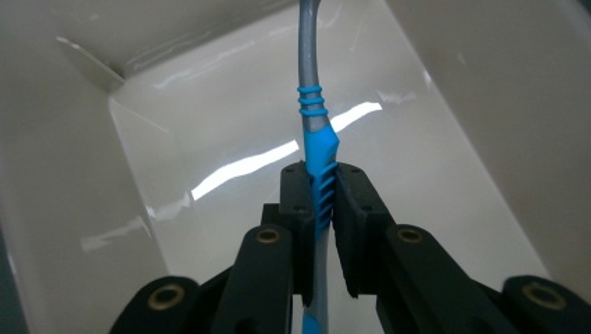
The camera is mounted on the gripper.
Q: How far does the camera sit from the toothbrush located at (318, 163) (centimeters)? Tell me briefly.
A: The estimated depth of the toothbrush located at (318, 163) from the camera is 9cm.
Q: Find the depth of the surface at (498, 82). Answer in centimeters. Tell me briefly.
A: Looking through the camera, the surface at (498, 82) is about 13cm away.
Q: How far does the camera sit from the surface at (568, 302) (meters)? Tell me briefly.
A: The camera sees the surface at (568, 302) at a depth of 0.05m.
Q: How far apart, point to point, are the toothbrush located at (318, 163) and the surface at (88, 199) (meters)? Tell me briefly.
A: distance from the toothbrush located at (318, 163) to the surface at (88, 199) is roughly 0.10m
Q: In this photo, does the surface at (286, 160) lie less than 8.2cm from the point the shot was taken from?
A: no
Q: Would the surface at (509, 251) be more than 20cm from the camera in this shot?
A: no
